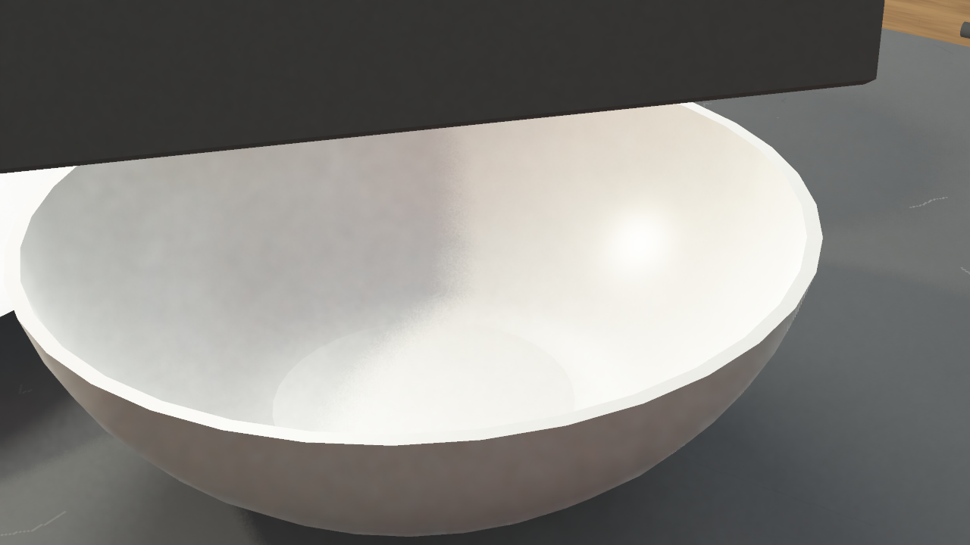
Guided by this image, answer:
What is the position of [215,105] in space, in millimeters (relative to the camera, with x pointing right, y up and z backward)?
(-30, 18, -174)

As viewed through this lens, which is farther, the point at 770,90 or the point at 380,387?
the point at 380,387

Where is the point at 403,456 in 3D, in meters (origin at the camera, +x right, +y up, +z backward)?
(-0.013, -0.029, -0.252)

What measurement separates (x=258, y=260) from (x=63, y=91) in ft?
0.669

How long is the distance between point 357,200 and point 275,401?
0.213 ft

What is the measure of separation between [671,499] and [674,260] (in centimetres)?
6.4

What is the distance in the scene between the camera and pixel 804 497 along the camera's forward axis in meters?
0.316

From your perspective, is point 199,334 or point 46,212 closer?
point 46,212

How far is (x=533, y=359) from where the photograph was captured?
1.165 feet

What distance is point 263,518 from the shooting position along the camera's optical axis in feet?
1.031

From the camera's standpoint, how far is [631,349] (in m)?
0.351

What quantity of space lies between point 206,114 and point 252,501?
0.114 metres

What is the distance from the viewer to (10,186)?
1.433ft

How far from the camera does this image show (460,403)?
13.42 inches

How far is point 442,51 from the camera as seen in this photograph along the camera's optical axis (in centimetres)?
17.7

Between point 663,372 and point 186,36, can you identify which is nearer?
point 186,36

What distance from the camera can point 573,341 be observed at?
0.360 meters

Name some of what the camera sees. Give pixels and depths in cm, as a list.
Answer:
- bowl (420, 309): 37.4 cm
